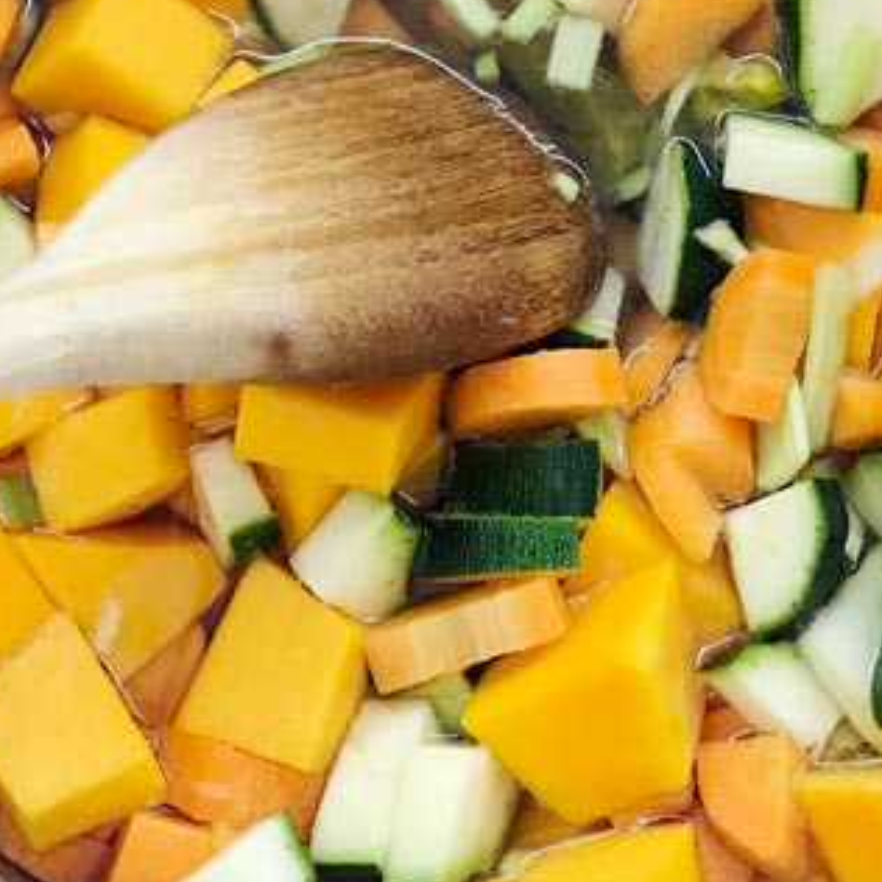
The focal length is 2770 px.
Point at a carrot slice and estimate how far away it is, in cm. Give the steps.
Position in the image: (464, 632)
Edges: (369, 662), (562, 598)
Size in pixels = √((562 - 369)² + (662 - 598)²) = 203 px
Real size ≈ 2.2 cm
Depth = focal length × real size / size in pixels = 2770 × 2.2 / 203 = 30.0 cm
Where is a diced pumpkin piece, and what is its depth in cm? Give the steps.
Position in the image: (598, 701)
Edges: (526, 788), (682, 598)
Size in pixels = √((682 - 526)² + (788 - 598)²) = 246 px
Real size ≈ 2.6 cm
Depth = focal length × real size / size in pixels = 2770 × 2.6 / 246 = 29.3 cm
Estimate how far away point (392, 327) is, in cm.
29.2
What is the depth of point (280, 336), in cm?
28.3
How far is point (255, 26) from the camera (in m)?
0.329
